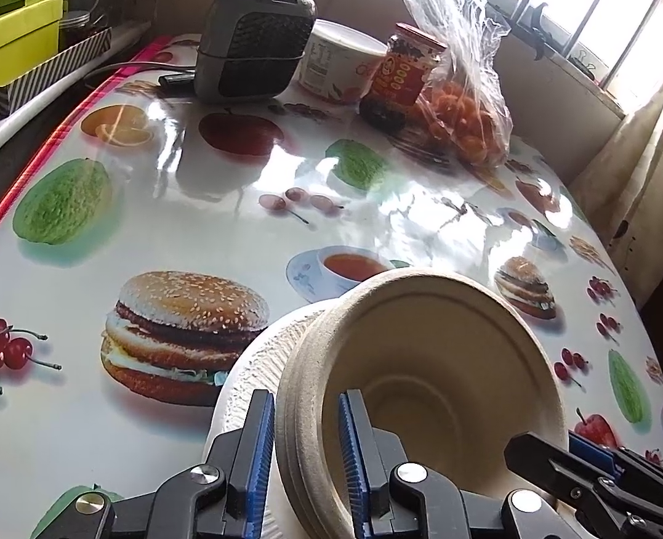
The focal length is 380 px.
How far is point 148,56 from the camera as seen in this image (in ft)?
1.358

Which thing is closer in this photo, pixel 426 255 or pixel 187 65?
pixel 426 255

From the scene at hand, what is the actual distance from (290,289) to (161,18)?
0.637 meters

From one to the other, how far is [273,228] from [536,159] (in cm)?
59.7

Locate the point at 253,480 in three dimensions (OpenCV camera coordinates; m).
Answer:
(-0.017, 0.047, 0.073)

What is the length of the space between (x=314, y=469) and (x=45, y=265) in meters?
0.199

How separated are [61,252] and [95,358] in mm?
80

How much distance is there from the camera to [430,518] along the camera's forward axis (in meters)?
0.061

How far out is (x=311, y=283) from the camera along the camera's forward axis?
9.80 inches

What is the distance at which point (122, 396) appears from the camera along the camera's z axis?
0.159 m

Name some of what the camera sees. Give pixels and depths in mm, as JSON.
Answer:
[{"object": "jar", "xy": [398, 74], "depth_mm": 401}, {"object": "printed burger", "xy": [183, 336], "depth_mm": 193}, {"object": "fruit-print table", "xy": [72, 434], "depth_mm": 136}, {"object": "small grey heater", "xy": [253, 40], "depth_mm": 310}]

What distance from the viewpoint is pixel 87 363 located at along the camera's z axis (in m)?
0.161

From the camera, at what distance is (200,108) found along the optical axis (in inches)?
13.71

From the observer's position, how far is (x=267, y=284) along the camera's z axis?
0.236 metres

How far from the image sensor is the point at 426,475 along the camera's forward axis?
2.95 inches

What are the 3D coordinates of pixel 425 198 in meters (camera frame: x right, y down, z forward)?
(0.097, -0.073, 0.375)

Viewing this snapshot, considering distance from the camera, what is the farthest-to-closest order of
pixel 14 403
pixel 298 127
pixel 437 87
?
1. pixel 437 87
2. pixel 298 127
3. pixel 14 403

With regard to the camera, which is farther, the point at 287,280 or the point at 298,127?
the point at 298,127
